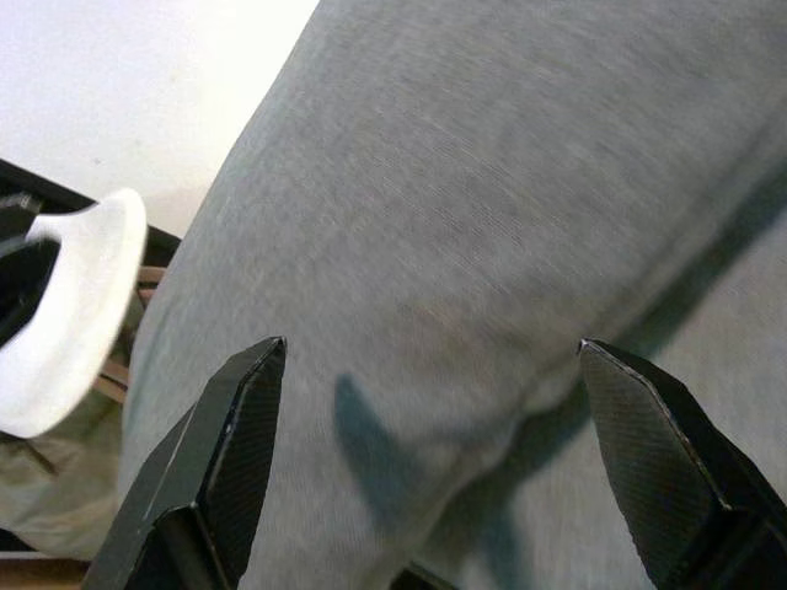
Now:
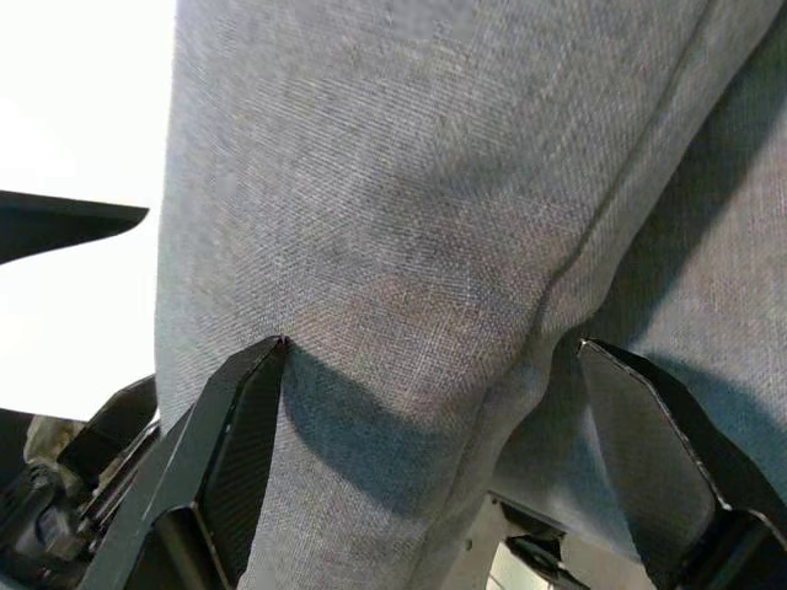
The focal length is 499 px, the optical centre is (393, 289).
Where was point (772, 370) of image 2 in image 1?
hidden
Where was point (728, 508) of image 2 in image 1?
on the gripper
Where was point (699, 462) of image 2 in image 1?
on the gripper
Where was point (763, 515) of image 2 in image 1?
on the gripper
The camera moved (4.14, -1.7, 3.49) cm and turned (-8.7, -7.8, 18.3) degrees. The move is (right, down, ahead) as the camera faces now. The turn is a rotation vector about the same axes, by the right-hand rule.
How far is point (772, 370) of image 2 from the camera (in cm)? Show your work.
In image 1: hidden, so can't triangulate
Depth by eye ≈ 11.1 cm
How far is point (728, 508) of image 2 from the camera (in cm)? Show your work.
In image 1: it moves with the camera, so can't triangulate
Depth by eye ≈ 6.7 cm
